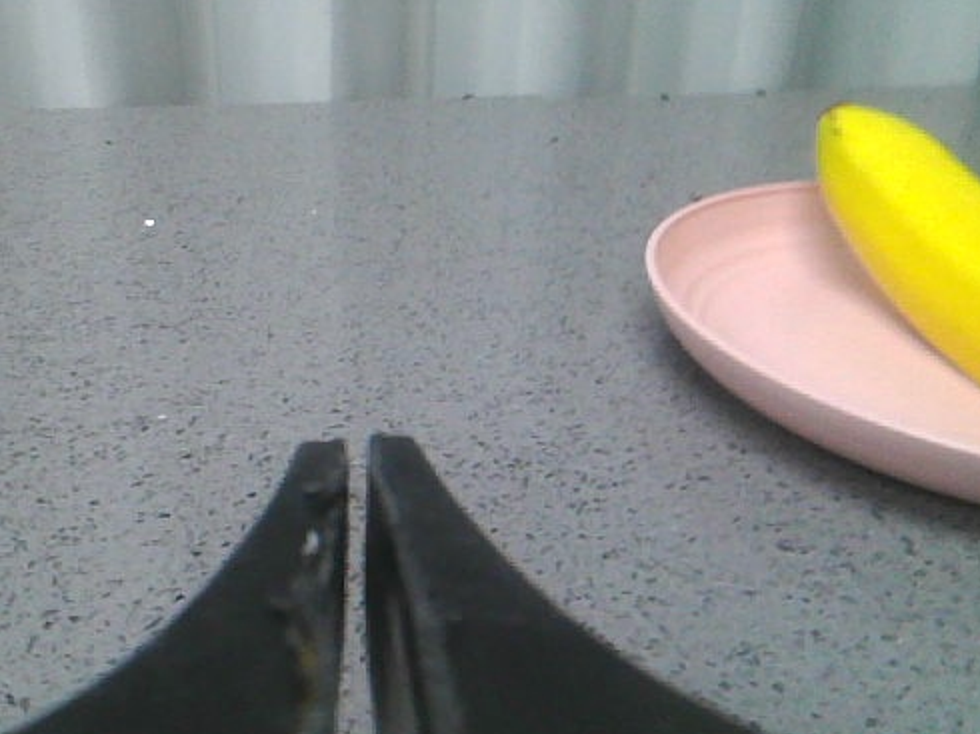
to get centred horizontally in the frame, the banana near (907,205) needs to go left.
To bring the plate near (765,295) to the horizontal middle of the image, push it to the left.
